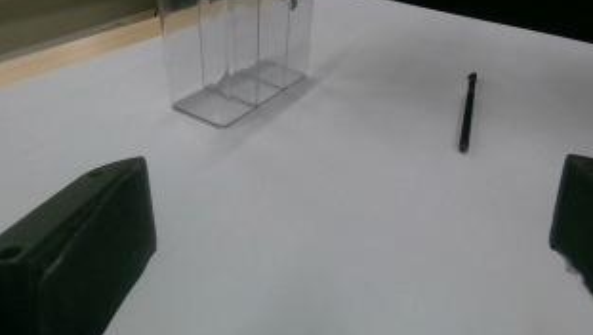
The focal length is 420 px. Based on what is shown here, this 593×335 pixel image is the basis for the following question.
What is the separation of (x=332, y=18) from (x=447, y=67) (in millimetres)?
184

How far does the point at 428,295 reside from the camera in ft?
0.691

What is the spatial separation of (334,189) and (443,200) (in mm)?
72

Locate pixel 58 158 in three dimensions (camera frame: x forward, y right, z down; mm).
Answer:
(279, -158, -6)

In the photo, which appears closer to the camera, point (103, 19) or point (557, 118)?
point (557, 118)

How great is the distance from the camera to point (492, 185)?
0.284 m

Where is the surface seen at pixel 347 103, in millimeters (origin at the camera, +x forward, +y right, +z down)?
(365, 46, -57)

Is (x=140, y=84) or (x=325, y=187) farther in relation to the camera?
(x=140, y=84)

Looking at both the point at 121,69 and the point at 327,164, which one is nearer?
the point at 327,164

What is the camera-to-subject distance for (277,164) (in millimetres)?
289

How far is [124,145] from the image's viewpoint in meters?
0.295

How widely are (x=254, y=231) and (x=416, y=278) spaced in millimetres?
92

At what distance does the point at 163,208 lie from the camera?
0.249 m

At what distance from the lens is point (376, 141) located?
320 millimetres

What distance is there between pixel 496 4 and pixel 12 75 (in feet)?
2.748

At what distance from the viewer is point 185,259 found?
22.0 centimetres

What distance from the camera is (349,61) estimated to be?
0.439m
